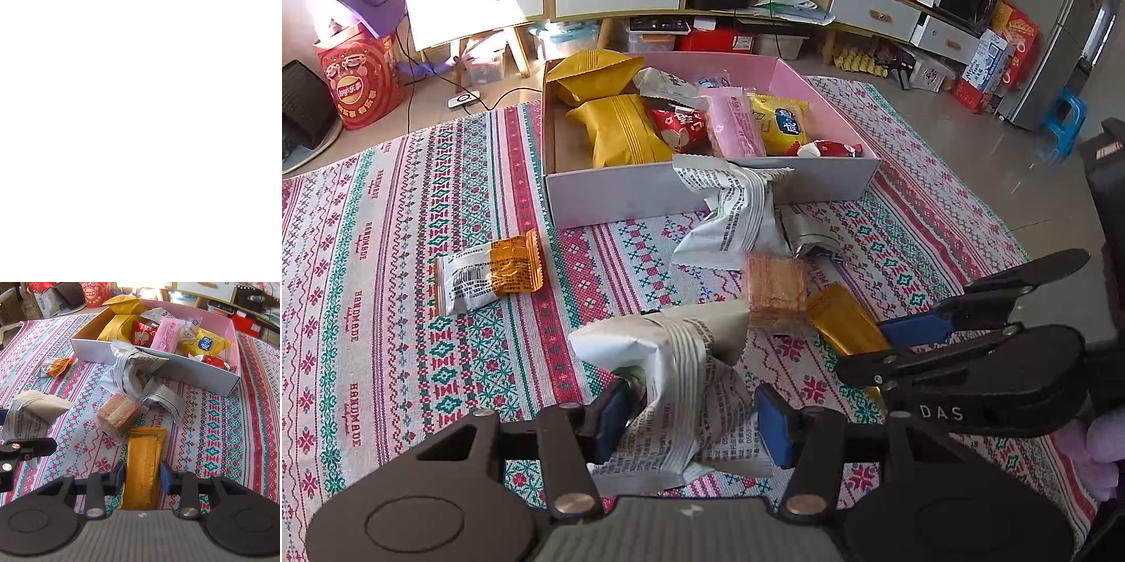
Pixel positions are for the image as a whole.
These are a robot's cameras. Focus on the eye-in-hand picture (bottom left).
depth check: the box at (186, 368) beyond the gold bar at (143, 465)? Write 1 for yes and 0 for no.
1

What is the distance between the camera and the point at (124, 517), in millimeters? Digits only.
52

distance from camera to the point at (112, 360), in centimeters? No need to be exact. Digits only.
23

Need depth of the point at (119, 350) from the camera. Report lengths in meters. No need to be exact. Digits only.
0.18

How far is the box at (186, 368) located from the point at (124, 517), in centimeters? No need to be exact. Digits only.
19

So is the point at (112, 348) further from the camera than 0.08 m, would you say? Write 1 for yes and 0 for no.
1

